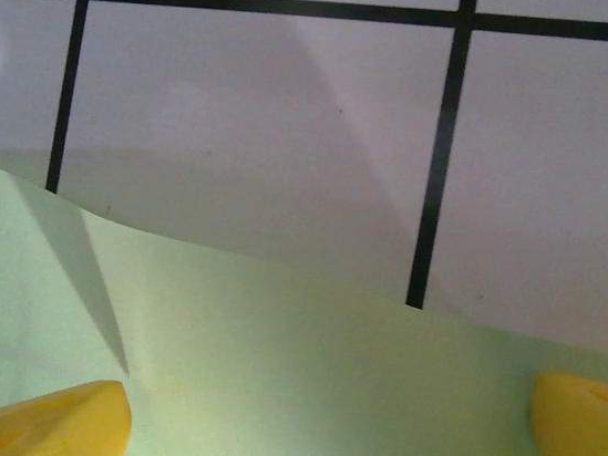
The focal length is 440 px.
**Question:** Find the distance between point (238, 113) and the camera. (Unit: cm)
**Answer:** 10.9 centimetres.

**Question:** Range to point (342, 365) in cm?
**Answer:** 10.0 centimetres.

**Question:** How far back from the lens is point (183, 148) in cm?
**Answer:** 11.2 centimetres.

